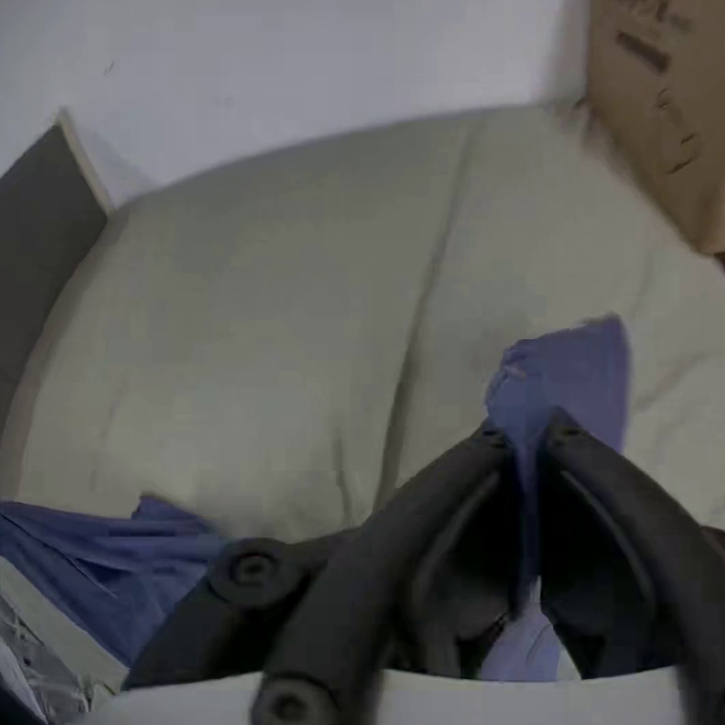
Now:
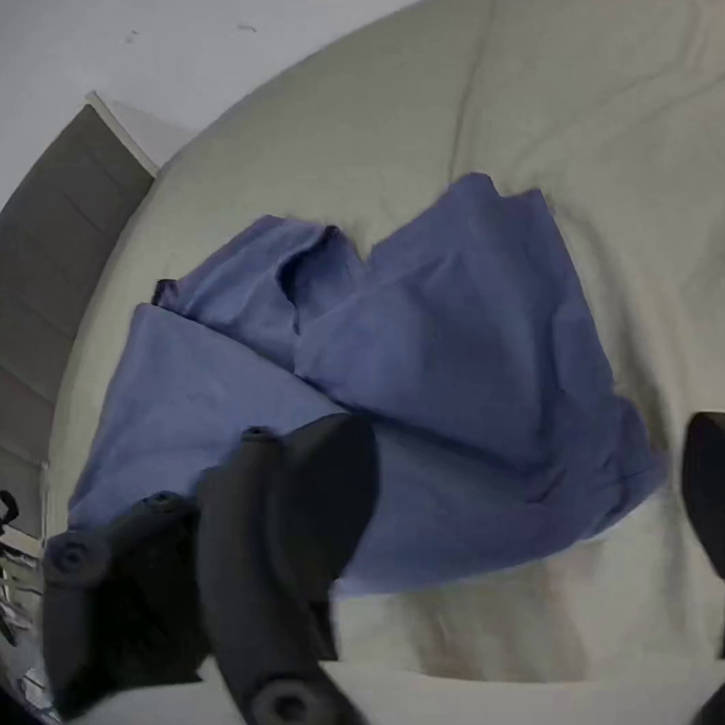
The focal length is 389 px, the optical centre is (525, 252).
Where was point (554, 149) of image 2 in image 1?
hidden
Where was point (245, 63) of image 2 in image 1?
[215, 133]
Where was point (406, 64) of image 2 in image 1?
[363, 246]
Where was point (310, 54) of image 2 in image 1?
[279, 144]
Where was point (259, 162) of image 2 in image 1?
[212, 307]
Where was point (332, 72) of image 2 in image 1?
[293, 202]
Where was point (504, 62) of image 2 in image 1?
[452, 301]
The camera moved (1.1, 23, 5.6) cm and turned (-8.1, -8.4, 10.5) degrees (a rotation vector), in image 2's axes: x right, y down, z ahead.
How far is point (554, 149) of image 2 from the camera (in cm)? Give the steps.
Match in image 1: hidden, so can't triangulate
Estimated depth ≈ 30.2 cm
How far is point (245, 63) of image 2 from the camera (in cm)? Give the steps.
Match in image 1: (215, 133)
Lens distortion: too large to triangulate
Estimated depth ≈ 80.1 cm
